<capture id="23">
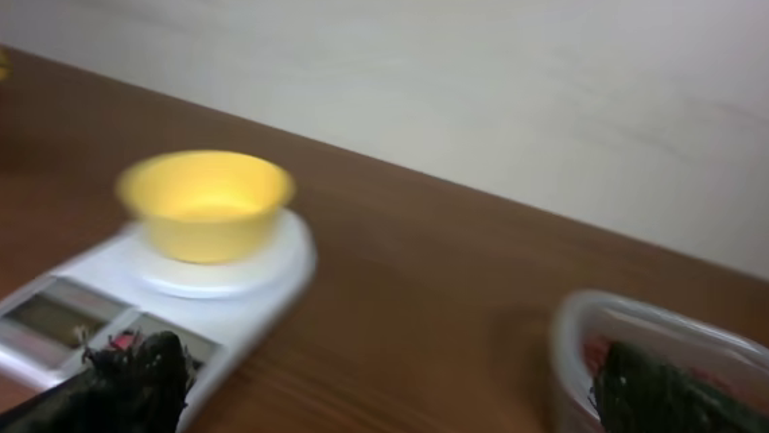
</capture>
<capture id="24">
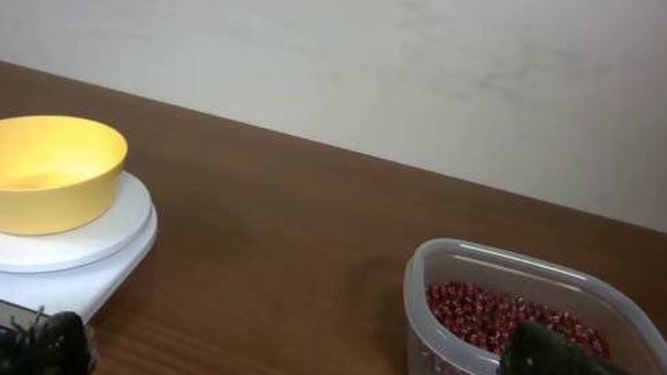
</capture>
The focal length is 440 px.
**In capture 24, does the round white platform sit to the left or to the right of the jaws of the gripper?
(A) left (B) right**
(A)

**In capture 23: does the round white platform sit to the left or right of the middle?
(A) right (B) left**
(B)

